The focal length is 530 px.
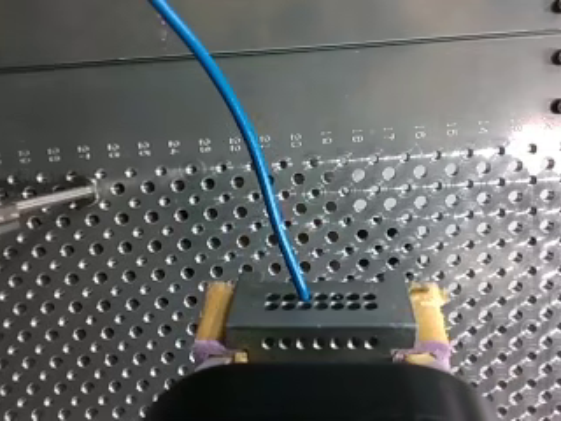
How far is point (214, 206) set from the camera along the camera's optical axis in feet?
1.167

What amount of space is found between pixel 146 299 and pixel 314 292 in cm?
26.9

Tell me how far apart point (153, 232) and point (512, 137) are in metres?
0.243

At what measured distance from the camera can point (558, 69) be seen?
12.60 inches

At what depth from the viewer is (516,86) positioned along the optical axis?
0.324 metres

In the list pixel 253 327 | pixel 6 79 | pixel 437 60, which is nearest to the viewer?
pixel 253 327

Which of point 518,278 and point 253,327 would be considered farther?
point 518,278

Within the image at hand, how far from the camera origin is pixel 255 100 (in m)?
0.343

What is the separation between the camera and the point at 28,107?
35.9cm

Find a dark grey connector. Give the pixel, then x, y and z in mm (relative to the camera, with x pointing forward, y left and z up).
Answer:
[319,318], at (115, -9, -24)

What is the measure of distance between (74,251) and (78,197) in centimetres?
4.9

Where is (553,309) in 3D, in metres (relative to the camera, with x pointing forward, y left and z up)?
(0.343, -0.183, -0.066)

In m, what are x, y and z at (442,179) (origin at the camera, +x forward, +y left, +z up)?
(0.338, -0.105, 0.020)

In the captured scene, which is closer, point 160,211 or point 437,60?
point 437,60

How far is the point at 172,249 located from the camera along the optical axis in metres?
0.363

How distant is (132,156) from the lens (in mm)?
357

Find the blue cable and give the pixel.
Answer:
(241,123)

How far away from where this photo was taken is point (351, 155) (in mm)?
342

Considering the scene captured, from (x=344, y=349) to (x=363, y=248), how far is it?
9.42 inches
